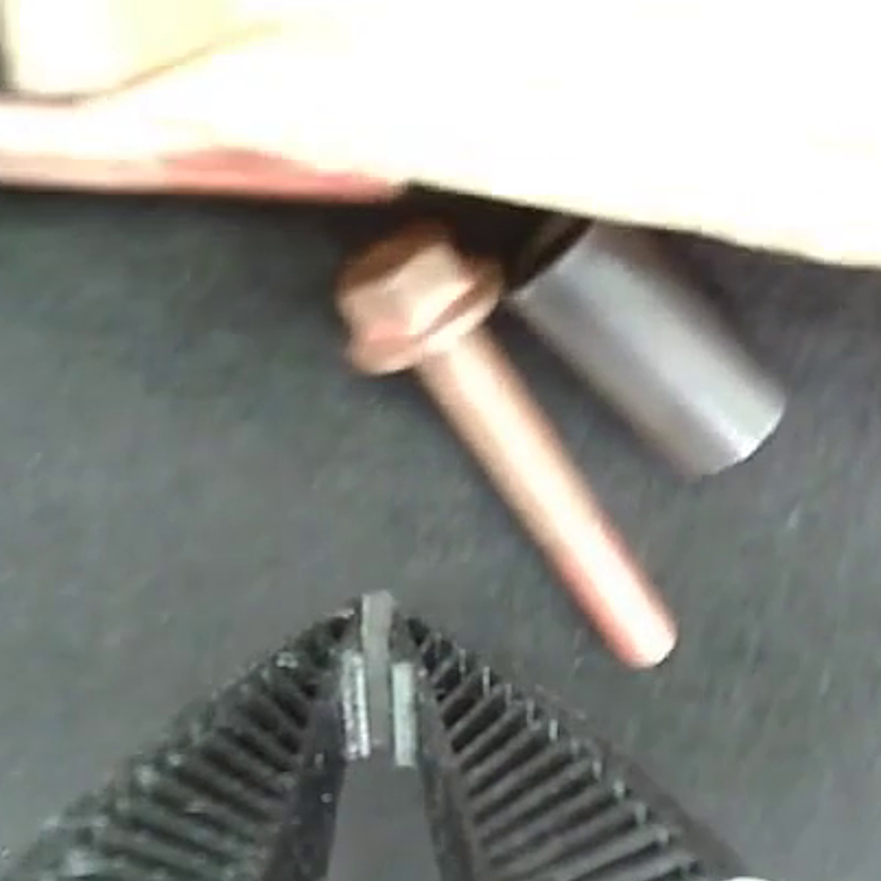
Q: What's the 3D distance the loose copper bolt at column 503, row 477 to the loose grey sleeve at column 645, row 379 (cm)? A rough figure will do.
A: 2 centimeters
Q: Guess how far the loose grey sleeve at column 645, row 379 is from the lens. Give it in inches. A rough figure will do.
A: 5 inches
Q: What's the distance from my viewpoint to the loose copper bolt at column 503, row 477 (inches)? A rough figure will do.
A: 5 inches
